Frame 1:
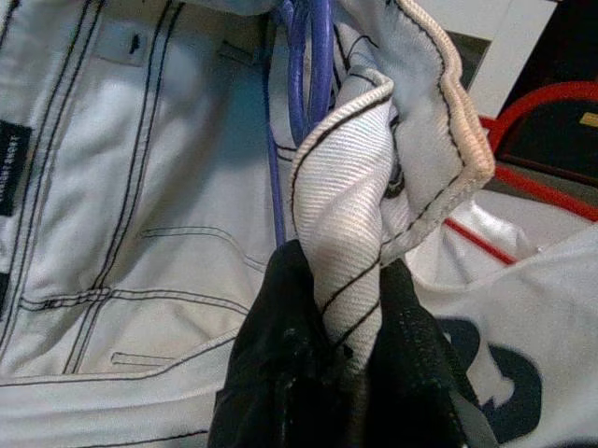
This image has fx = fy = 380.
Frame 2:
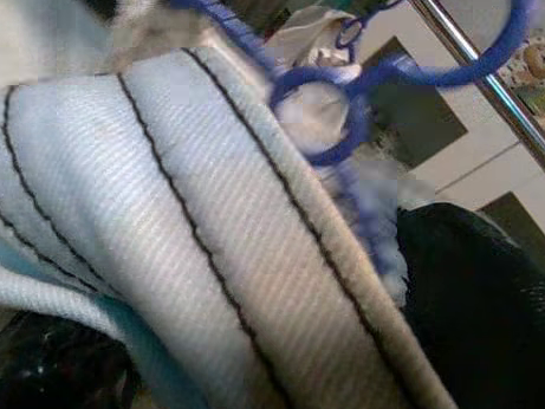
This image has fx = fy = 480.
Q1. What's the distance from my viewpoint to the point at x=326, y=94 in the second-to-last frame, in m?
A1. 0.079 m.

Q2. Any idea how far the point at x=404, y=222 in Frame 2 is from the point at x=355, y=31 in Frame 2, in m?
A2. 0.484 m.

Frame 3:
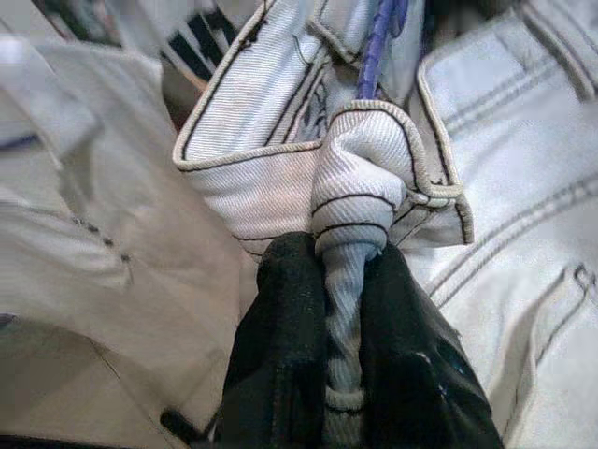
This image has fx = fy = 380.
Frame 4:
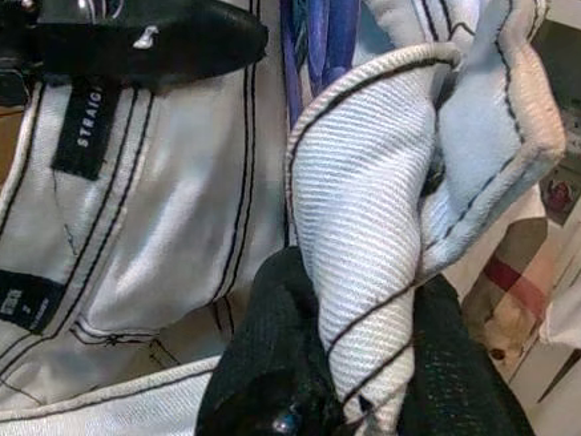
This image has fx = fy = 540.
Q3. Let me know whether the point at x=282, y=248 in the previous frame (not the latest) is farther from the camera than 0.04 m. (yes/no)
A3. Yes.

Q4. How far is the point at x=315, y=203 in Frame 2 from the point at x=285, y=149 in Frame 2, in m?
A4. 0.008 m.

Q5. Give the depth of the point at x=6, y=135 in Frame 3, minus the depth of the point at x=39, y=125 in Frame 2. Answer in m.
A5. 0.257 m.

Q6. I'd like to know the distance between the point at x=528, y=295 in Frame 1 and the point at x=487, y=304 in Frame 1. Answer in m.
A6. 0.028 m.

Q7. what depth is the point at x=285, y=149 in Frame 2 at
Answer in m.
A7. 0.062 m.

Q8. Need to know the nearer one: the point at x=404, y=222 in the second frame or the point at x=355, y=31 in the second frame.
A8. The point at x=404, y=222 in the second frame.

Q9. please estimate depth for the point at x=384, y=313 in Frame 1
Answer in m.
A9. 0.063 m.

